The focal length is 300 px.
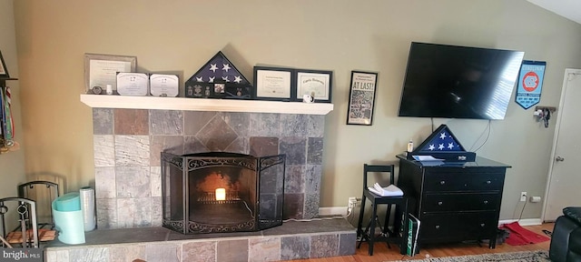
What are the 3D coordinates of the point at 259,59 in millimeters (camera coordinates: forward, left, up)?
(2748, 286, 650)

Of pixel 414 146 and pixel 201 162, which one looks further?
pixel 414 146

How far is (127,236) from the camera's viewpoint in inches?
95.5

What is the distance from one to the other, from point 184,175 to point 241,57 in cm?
113

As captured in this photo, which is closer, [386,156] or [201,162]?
[201,162]

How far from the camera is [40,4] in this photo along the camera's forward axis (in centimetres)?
236

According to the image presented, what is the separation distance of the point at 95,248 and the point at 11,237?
60 centimetres

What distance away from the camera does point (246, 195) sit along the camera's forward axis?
280 cm

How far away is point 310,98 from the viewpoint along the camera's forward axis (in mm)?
2723

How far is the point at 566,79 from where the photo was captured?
3354 millimetres

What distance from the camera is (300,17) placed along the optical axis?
2764 millimetres

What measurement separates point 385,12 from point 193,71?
6.16 ft

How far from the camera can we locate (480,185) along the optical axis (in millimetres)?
2840

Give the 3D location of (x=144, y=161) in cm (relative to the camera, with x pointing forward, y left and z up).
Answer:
(256, 124, -26)

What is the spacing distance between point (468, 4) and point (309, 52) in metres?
1.72

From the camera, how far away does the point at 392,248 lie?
293 cm

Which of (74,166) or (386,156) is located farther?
(386,156)

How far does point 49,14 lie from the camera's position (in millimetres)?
2389

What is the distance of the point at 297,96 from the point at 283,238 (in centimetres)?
127

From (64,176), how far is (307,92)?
2242mm

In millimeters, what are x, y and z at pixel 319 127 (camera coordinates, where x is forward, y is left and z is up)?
(2818, -267, 30)
